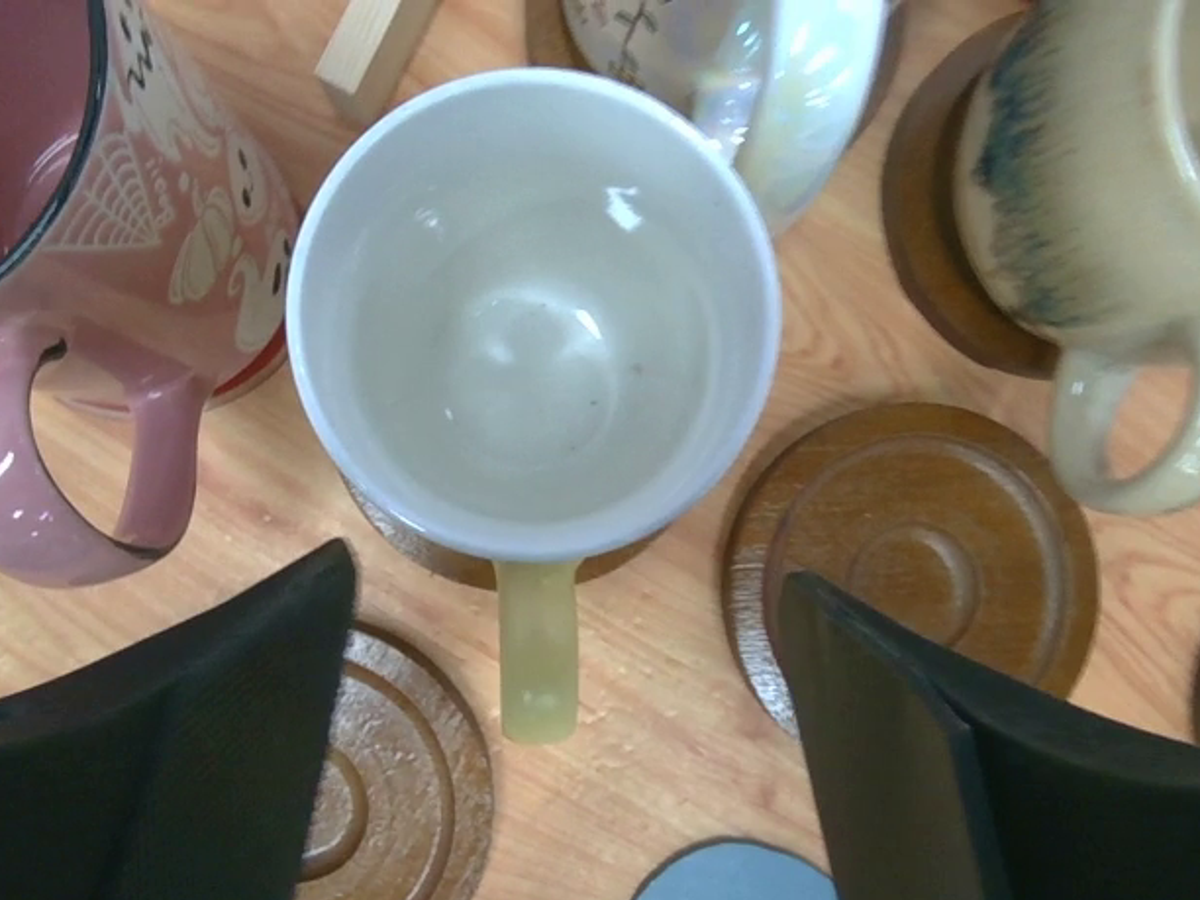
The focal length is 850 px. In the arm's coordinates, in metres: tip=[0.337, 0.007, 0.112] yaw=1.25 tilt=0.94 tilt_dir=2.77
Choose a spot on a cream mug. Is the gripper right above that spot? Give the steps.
Cream mug: pixel (1169, 195)
Spot straight below the gripper: (565, 584)
Offset right in the picture ~ 0.115 m
Offset up in the picture ~ 0.075 m
Picture right, in the arm's axes = (cos(yaw), sin(yaw)) = (cos(1.25), sin(1.25)) = (0.315, 0.949)
Picture up, in the arm's axes = (-sin(yaw), cos(yaw)) = (-0.949, 0.315)
Move = offset right * picture right + offset up * picture up = 0.115 * (0.315, 0.949) + 0.075 * (-0.949, 0.315) = (-0.035, 0.133) m
Goal = tip + move = (0.337, 0.007) + (-0.035, 0.133) = (0.302, 0.140) m
Distance to move = sqrt((-0.035)**2 + 0.133**2) = 0.138 m
Lined up (within 0.02 m)? 0.138 >= 0.02, so no
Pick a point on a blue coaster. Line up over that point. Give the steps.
Blue coaster: pixel (736, 891)
Spot straight below the gripper: (565, 584)
Offset right in the picture ~ 0.058 m
Offset up in the picture ~ -0.096 m
Picture right, in the arm's axes = (cos(yaw), sin(yaw)) = (cos(1.25), sin(1.25)) = (0.315, 0.949)
Picture up, in the arm's axes = (-sin(yaw), cos(yaw)) = (-0.949, 0.315)
Move = offset right * picture right + offset up * picture up = 0.058 * (0.315, 0.949) + (-0.096) * (-0.949, 0.315) = (0.109, 0.025) m
Goal = tip + move = (0.337, 0.007) + (0.109, 0.025) = (0.446, 0.032) m
Distance to move = sqrt(0.109**2 + 0.025**2) = 0.112 m
Lined up already (within 0.02 m)? 0.112 >= 0.02, so no
